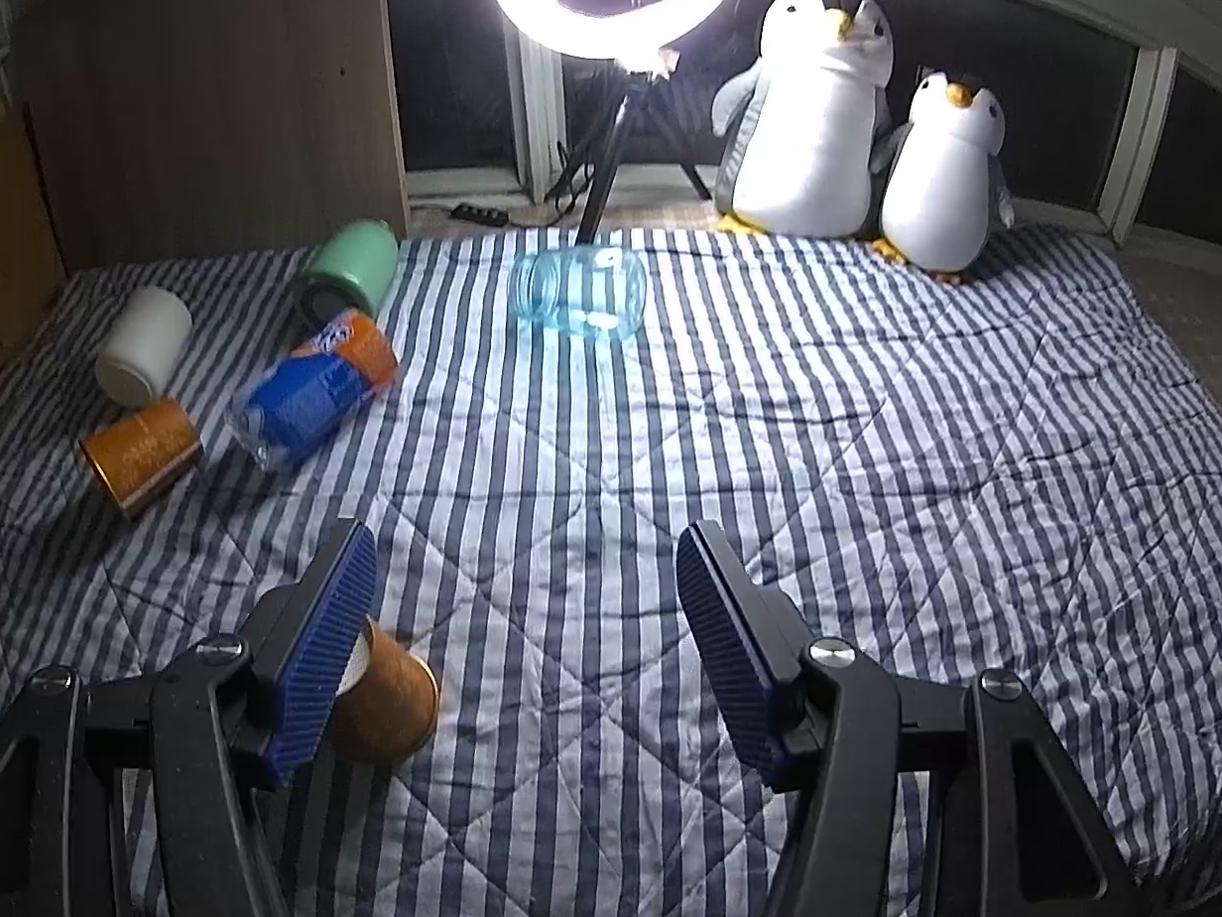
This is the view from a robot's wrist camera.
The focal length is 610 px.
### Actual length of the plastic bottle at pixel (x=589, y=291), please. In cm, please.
10.9 cm

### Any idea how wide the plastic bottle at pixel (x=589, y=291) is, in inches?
2.9 in

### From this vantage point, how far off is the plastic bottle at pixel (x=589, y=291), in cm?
48.3 cm

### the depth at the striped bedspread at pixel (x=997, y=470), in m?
0.352 m

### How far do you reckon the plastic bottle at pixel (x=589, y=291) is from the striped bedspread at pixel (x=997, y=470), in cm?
35.6 cm

